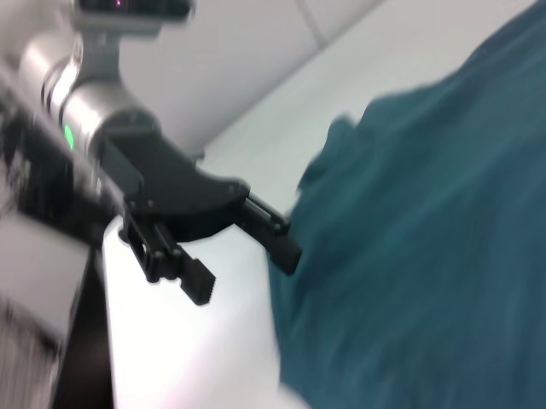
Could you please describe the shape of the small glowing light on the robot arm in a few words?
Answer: Small and roughly oval.
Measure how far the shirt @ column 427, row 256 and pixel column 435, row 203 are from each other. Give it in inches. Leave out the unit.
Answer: 2.0
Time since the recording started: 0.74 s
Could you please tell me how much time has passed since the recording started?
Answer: 0.74 seconds have passed since the recording started.
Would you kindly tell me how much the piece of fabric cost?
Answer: I'm sorry, but I can't tell the fabric's price from the photo.
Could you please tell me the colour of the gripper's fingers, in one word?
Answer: Black
